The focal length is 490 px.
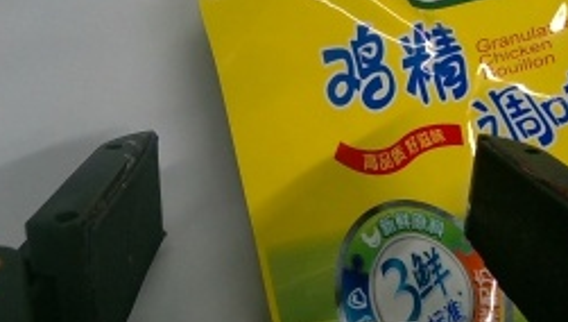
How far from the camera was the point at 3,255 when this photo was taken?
0.063 m

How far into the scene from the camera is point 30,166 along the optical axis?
102mm

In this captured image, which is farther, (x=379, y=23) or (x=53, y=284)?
(x=379, y=23)

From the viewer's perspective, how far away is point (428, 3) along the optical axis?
13.4cm

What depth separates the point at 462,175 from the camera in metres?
0.127

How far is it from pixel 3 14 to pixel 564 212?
0.115 meters

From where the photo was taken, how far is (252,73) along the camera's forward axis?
10.9 cm

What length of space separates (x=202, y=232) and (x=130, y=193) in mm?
38

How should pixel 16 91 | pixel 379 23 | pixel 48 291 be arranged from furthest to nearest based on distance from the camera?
pixel 379 23 → pixel 16 91 → pixel 48 291

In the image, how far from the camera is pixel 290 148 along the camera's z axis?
10.9 cm

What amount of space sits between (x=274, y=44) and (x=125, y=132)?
0.040 metres

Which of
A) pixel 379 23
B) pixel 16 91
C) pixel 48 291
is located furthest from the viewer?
pixel 379 23

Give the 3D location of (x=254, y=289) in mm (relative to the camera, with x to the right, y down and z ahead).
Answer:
(-7, 30, 115)

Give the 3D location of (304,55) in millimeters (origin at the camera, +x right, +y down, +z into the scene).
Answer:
(5, -25, 116)

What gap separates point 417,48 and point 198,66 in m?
0.058

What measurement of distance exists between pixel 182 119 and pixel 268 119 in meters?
0.022

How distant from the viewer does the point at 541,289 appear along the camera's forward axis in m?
0.078

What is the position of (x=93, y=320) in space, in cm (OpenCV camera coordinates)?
(-2.5, 2.1, 6.5)

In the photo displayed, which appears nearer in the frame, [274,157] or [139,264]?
[139,264]

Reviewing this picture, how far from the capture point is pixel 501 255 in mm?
88

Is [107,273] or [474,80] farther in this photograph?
[474,80]

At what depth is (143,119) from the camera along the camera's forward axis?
113 mm

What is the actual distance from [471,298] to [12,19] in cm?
12.1
